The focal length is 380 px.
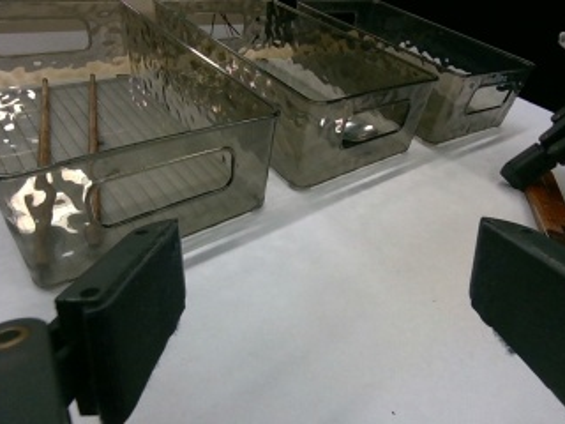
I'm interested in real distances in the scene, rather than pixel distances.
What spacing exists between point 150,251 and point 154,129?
0.934 feet

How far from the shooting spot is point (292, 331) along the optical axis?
0.686ft

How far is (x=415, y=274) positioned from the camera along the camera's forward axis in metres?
0.254

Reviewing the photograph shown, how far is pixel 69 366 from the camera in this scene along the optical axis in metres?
0.064

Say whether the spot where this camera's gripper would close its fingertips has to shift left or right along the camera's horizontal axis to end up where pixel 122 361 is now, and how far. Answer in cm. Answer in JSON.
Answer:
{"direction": "left", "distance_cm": 4.3}

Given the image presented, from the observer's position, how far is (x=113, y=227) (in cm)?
20.8

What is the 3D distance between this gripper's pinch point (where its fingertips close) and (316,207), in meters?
0.182

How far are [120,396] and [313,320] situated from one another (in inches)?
6.20

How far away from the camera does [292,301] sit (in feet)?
0.736

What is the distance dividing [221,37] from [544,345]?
0.483m

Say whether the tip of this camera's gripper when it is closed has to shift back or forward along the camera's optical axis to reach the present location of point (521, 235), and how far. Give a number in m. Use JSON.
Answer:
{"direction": "back", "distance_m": 0.031}

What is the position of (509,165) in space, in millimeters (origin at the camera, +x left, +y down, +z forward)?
(-212, -44, 347)

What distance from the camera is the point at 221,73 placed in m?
0.273

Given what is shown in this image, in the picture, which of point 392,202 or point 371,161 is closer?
point 392,202

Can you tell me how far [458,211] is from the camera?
0.316 m

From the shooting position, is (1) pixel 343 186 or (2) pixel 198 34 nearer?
(1) pixel 343 186

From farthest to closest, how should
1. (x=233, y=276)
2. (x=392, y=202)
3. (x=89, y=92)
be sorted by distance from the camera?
(x=89, y=92)
(x=392, y=202)
(x=233, y=276)

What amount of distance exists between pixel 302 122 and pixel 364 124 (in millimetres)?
92

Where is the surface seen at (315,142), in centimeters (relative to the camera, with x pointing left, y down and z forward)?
(-2.4, -5.1, 28.0)

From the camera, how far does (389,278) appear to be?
0.248m

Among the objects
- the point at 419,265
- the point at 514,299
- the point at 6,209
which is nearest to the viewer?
the point at 514,299

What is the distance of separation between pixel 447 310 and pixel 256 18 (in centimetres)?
41.7

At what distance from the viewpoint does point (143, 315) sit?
7.7cm

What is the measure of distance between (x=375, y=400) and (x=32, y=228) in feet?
0.598

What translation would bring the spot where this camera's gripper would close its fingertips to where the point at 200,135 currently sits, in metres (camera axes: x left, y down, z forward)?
(0.058, -0.049, 0.095)

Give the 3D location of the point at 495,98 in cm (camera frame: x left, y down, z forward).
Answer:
(-23.4, -12.5, 40.9)

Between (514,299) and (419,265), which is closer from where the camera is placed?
(514,299)
